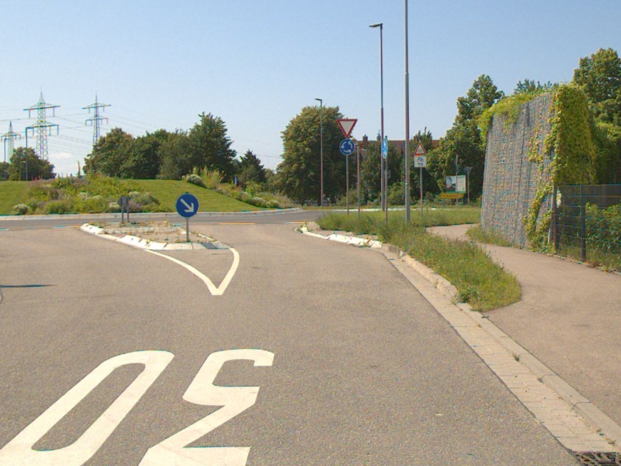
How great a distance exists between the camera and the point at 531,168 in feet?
78.2

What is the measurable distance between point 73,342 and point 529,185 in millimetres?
16232

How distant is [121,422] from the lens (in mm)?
6485

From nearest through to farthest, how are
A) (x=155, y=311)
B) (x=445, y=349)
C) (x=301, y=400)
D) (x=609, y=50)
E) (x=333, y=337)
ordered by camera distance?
(x=301, y=400), (x=445, y=349), (x=333, y=337), (x=155, y=311), (x=609, y=50)

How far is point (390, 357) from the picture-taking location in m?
8.73

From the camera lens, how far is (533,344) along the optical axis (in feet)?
30.1

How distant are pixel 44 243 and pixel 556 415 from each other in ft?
78.9

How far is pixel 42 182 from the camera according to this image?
159 feet

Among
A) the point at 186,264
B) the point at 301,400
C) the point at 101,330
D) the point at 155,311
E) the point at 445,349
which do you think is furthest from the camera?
the point at 186,264

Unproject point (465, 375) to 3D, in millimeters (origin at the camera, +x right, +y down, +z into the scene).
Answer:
(1308, 1147, 7928)

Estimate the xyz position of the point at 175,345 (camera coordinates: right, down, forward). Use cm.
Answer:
(-133, 106, 953)

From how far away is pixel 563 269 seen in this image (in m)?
16.6

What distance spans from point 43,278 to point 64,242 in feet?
36.6

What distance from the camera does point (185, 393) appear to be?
7305mm

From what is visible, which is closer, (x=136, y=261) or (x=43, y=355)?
(x=43, y=355)

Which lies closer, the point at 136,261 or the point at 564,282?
the point at 564,282

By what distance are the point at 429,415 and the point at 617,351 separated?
3.09m

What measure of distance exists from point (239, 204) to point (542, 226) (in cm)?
3051

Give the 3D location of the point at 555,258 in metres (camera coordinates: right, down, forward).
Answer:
(5.18, 0.51, 19.60)

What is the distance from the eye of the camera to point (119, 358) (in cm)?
891

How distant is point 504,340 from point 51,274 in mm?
11224

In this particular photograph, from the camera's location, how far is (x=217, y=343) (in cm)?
958

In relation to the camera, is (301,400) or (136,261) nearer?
(301,400)
